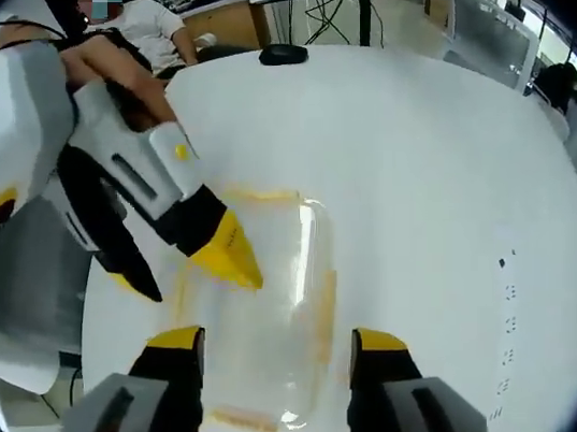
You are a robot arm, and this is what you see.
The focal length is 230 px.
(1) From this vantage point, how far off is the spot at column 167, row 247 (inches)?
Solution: About 9.8 in
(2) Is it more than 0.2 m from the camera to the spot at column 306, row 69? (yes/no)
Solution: Yes
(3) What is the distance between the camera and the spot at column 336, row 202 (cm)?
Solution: About 24.9 cm
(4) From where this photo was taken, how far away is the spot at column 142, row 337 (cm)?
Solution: About 20.2 cm
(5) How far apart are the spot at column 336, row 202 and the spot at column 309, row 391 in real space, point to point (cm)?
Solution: About 20.3 cm
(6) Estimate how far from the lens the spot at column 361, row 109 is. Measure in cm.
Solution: About 31.0 cm
